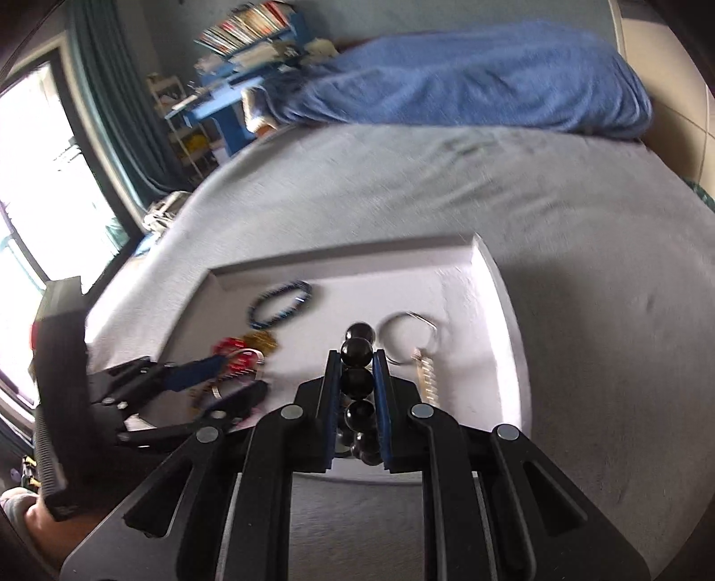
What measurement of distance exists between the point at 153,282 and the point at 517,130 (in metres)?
0.857

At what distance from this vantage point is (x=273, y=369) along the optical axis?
217 mm

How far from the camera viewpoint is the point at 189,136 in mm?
1576

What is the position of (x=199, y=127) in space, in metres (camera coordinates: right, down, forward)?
(-1.211, -1.303, 1.614)

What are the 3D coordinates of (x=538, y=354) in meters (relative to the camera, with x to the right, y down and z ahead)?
(0.138, 0.046, 0.169)

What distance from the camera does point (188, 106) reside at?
3.558 ft

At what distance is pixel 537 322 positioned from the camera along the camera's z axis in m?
0.187

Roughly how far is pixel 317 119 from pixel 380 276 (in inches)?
30.62

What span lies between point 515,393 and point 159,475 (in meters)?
0.170

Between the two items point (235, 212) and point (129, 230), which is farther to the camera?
point (129, 230)

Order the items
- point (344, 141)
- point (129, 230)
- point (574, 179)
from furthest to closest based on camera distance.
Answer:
point (129, 230)
point (344, 141)
point (574, 179)

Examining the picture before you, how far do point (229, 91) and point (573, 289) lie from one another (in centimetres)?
159.9

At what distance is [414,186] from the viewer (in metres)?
0.377

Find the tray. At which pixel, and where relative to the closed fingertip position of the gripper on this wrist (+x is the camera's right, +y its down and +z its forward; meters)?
(492, 286), offset (0.102, -0.042, 0.058)

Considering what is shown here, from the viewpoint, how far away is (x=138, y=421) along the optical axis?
20.2cm

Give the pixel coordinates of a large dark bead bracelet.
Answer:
(356, 353)

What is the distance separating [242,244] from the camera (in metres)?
0.382

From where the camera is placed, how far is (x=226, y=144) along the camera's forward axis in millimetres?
1526

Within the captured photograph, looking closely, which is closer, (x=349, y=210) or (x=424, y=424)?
(x=424, y=424)
